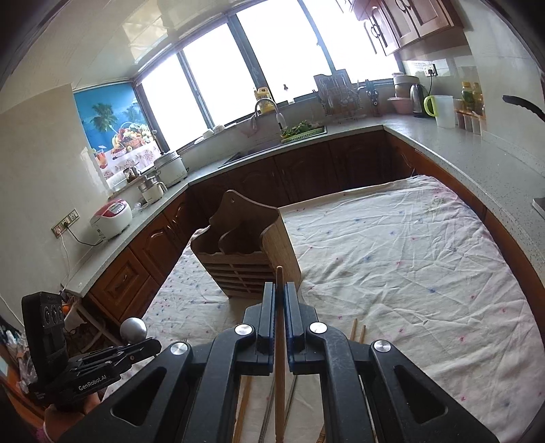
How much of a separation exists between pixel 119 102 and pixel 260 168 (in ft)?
6.06

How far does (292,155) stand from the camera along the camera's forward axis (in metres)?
1.22

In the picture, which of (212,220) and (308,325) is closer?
(308,325)

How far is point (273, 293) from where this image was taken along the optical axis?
0.11 meters

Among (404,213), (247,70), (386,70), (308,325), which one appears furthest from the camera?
(247,70)

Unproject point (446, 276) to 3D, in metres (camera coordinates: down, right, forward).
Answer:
(0.066, 0.261, 0.241)

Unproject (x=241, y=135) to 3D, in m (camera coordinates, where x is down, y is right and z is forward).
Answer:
(-0.876, -0.316, 1.709)

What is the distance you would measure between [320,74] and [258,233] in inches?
61.45

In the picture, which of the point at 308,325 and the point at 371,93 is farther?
the point at 371,93

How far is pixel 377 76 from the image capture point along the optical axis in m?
1.29

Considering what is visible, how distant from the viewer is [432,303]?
22.4 centimetres

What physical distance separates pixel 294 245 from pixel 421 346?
12.72 inches

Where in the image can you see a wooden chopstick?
(279, 341)

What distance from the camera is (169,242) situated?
1.25 meters

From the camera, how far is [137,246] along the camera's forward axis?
3.306 feet

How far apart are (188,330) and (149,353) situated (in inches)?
7.70

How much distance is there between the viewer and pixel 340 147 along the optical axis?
1122 mm

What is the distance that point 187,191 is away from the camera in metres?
1.47
